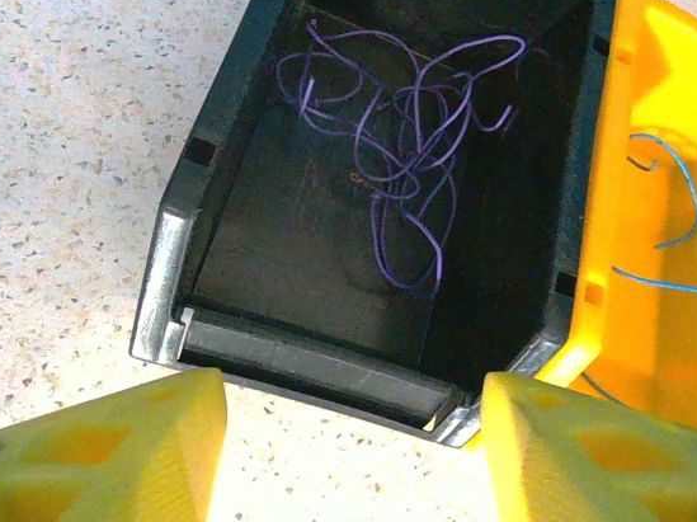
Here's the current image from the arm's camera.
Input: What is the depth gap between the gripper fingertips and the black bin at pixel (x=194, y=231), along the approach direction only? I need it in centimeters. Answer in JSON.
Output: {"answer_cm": 4.5}
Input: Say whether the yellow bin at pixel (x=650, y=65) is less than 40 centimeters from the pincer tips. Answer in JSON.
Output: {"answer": true}
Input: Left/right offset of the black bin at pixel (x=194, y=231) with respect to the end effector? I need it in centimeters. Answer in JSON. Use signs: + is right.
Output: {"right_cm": -4.2}
